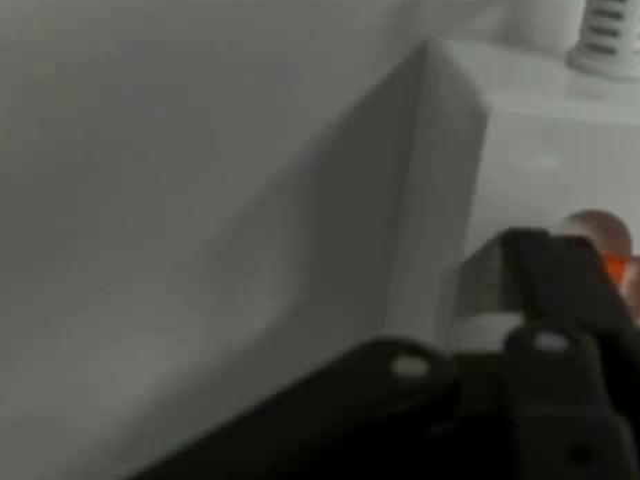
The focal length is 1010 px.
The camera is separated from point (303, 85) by 19.9 cm.
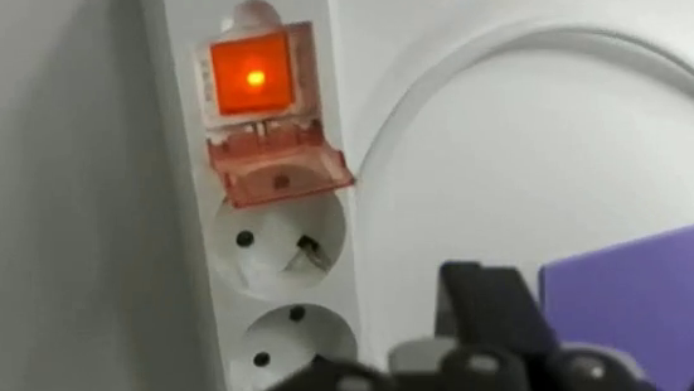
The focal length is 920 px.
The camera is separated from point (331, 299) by 28.2 cm.
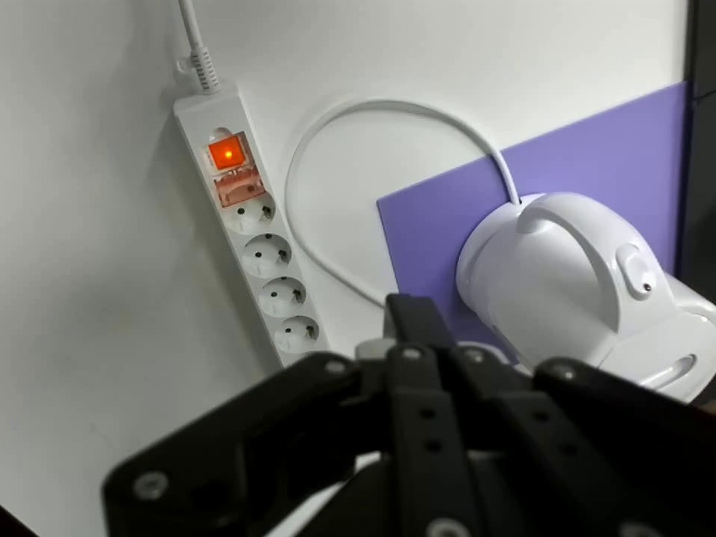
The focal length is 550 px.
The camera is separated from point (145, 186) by 41.9 cm.
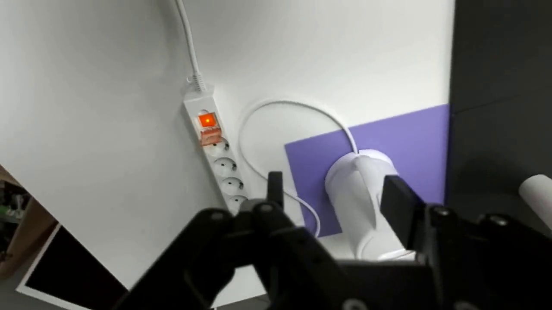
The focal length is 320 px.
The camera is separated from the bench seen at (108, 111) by 49.9 cm.
